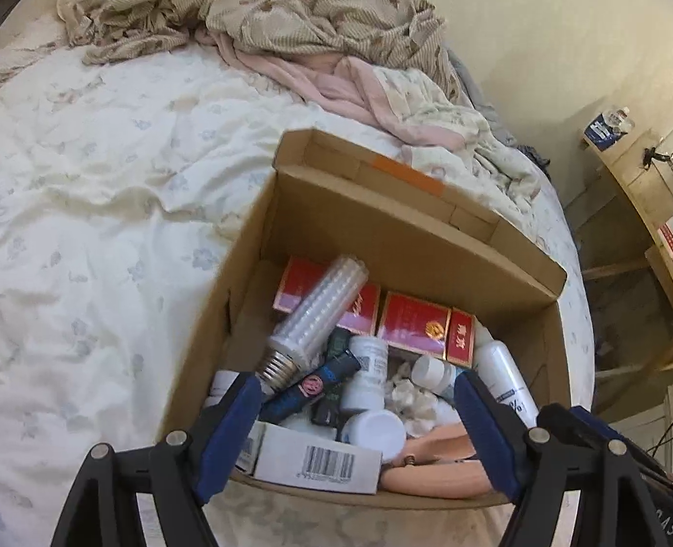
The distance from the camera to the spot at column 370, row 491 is 13.2 centimeters.
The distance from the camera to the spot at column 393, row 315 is 25.3 centimeters.
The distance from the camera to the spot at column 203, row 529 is 4.1 centimeters.
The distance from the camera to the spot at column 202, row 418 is 8.0 centimeters.
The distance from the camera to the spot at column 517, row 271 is 23.7 centimeters.
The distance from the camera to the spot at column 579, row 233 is 92.5 centimeters.
